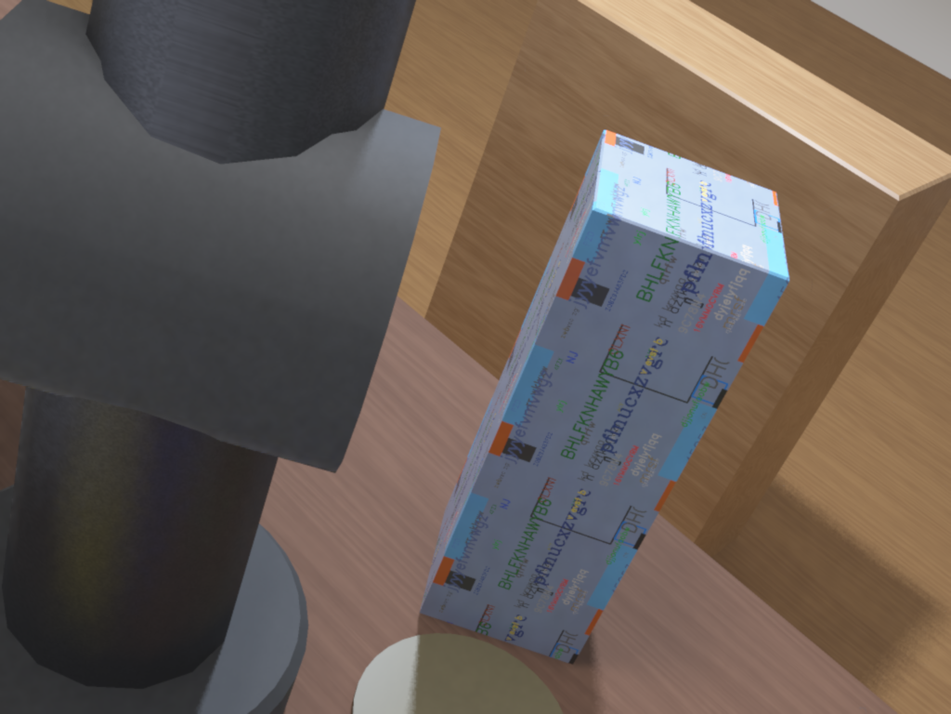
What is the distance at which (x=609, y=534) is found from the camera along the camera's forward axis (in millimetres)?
469

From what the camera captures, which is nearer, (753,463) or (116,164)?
(116,164)

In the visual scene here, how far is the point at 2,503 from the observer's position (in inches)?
17.37

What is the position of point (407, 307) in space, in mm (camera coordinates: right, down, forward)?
(-39, -29, 688)

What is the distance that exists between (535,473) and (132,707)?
0.166m

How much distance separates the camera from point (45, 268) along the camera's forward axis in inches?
11.32

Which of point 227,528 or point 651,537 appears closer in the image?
point 227,528

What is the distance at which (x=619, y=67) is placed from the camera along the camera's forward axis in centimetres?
157.0

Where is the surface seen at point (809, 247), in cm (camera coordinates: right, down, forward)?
(41.1, -13.4, 146.4)

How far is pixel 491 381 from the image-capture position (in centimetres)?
65.7

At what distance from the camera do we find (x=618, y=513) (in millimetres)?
462

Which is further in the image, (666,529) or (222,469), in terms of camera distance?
(666,529)

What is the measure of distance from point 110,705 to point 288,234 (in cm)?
18.9

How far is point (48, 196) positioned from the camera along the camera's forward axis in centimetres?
28.4

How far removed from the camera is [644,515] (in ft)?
1.512

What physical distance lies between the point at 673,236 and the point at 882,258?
1.189 m

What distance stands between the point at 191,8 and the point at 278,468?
0.304 m
